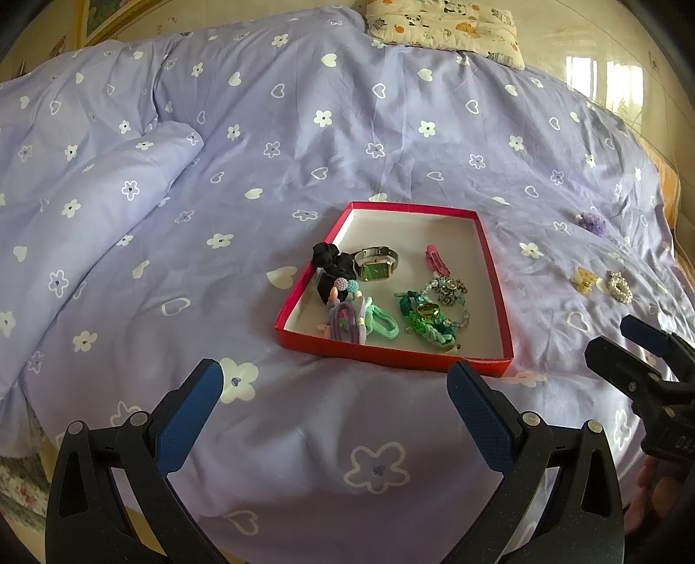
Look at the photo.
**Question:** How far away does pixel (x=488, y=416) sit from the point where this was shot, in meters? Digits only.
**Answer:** 0.068

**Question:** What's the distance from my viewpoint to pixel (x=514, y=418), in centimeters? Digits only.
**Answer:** 6.1

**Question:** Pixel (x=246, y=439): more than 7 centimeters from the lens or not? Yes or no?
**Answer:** yes

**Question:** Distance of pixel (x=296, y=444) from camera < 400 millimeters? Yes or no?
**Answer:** yes

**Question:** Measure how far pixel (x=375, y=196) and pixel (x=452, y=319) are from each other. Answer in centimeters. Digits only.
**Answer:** 31.5

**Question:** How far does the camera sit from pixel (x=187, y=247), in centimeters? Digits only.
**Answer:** 37.9

